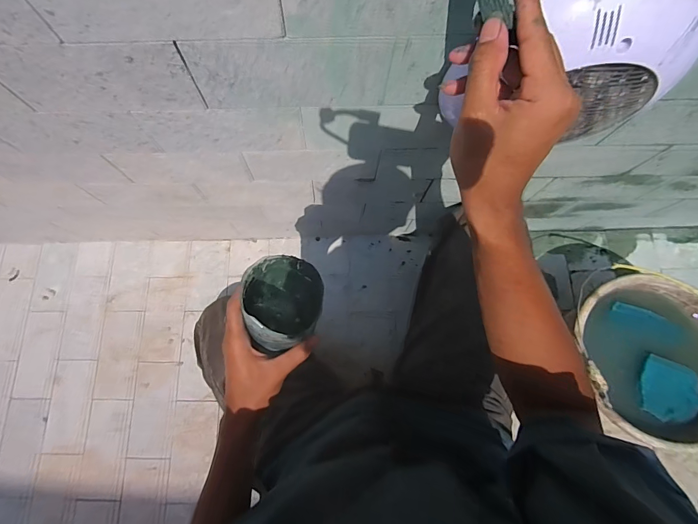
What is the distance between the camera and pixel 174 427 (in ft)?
2.80

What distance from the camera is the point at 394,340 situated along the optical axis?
887 mm

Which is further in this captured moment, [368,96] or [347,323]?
[347,323]

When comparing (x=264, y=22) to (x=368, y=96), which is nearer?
(x=264, y=22)

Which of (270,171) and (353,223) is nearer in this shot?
(270,171)

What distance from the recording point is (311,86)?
38.5cm

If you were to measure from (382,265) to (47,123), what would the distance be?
0.69 meters

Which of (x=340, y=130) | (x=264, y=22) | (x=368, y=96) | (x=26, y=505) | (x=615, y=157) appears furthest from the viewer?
(x=26, y=505)

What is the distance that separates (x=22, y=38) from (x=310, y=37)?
0.26m

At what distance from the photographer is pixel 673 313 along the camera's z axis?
73.8cm

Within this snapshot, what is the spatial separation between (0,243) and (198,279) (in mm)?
590

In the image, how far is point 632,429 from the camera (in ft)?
2.17

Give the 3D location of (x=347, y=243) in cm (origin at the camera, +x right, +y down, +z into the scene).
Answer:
(-0.8, -5.0, 93.3)

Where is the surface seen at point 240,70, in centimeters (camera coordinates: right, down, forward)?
(-11.0, -19.3, 35.7)

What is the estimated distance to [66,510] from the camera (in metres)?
0.81

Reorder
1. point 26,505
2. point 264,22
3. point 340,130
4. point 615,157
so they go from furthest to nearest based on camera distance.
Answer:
point 26,505, point 615,157, point 340,130, point 264,22

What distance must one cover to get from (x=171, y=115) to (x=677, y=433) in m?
0.90

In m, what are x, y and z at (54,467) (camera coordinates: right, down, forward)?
(-0.672, 0.464, 0.832)

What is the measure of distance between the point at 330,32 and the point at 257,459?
0.58 m

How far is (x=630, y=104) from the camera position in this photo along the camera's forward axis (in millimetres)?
366

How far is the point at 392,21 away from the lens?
0.31 metres

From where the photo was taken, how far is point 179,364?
0.88 m

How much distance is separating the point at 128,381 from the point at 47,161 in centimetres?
55.6
